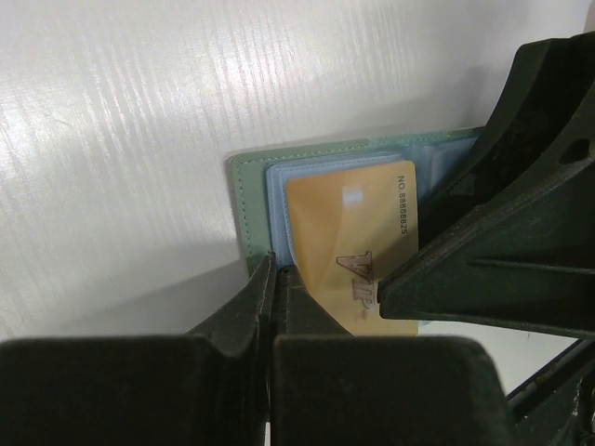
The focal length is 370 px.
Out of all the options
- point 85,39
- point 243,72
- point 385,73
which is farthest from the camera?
point 385,73

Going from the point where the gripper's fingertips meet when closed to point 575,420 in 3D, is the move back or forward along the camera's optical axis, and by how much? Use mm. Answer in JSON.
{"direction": "forward", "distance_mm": 160}

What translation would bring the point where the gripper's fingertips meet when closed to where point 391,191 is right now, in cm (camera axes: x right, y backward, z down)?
(4.4, -0.1, -3.3)

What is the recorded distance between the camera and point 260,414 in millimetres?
69

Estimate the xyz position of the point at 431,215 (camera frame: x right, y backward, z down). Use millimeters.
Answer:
(56, -155, -5)

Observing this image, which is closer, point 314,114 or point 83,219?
point 83,219

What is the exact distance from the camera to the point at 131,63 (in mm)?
119

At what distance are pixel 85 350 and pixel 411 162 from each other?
0.459 ft

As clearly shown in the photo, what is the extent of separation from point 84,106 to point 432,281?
13.1cm

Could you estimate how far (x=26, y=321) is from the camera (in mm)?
117

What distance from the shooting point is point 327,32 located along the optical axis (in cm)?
14.8

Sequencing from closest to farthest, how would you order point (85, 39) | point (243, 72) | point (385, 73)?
point (85, 39) < point (243, 72) < point (385, 73)

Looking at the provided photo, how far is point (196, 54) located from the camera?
12.7 cm

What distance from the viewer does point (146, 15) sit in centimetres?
11.8

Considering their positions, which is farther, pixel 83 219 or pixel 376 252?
pixel 376 252

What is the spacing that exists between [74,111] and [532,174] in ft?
0.491

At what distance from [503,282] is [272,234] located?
8.7 centimetres

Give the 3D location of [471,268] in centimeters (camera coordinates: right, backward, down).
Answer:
(6.0, -12.7, 1.4)

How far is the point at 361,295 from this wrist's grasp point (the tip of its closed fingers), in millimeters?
36

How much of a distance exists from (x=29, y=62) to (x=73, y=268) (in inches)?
2.54

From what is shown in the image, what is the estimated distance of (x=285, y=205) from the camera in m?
0.145

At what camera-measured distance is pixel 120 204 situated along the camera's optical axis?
124 mm

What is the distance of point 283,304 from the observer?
0.099 metres

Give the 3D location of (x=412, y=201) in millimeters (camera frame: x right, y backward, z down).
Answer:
(47, -152, -11)

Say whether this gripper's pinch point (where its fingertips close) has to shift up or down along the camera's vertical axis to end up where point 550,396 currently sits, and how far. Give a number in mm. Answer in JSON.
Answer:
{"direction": "down", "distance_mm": 115}

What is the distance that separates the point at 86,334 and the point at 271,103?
0.354ft
